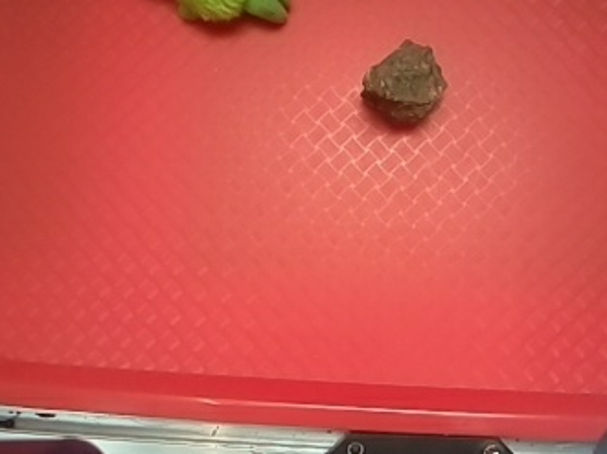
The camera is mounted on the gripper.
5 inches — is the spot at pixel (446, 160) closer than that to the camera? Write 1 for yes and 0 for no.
0
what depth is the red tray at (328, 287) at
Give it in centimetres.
It's about 28.2 centimetres away.
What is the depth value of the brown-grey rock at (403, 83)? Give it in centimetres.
The camera is 26.9 centimetres from the brown-grey rock at (403, 83).
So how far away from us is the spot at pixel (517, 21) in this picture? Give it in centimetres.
The camera is 29.0 centimetres from the spot at pixel (517, 21).
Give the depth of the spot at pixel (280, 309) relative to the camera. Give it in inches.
11.1 inches, roughly.
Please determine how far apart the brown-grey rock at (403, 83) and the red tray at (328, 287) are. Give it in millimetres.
About 98 millimetres apart.
